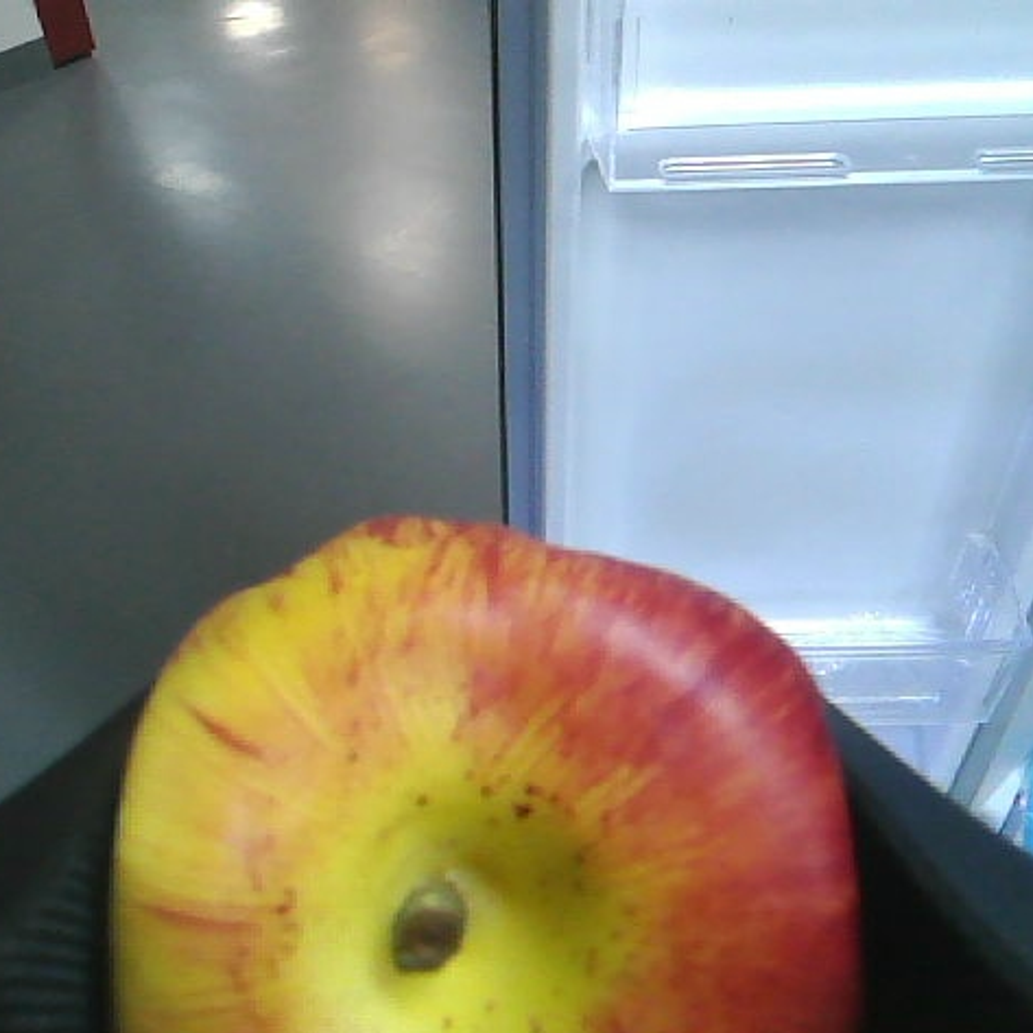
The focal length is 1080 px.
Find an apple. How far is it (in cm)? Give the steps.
Location: (477, 785)
Edges: (125, 782), (841, 782)
Size in pixels = 841 - 125 = 716 px
True size ≈ 5.7 cm
Depth = focal length · true size / size in pixels = 1080 · 5.7 / 716 = 8.6 cm
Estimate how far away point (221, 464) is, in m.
2.045
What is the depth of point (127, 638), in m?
1.725
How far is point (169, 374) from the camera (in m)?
2.272
